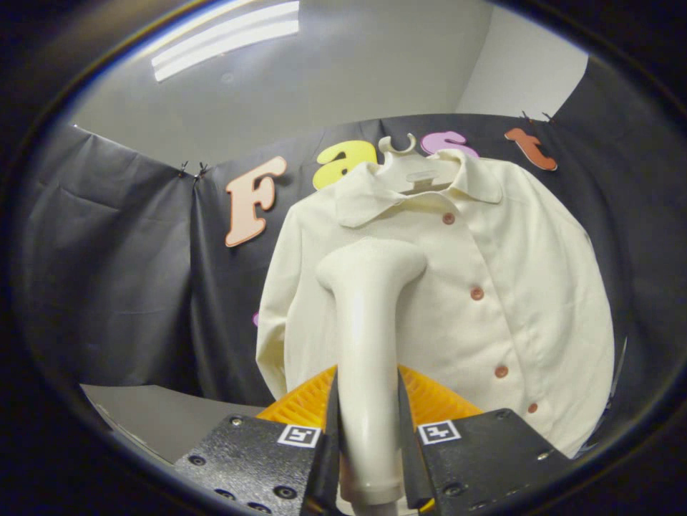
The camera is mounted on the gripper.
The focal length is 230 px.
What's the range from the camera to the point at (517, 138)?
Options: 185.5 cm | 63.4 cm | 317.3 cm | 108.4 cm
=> 63.4 cm
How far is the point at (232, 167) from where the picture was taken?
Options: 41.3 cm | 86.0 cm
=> 86.0 cm
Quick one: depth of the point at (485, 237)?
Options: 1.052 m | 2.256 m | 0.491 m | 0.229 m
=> 0.229 m
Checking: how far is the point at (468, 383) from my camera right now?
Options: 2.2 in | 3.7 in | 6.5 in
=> 6.5 in
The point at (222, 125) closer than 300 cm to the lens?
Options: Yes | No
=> Yes
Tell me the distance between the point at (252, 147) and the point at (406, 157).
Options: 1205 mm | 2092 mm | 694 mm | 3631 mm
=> 2092 mm
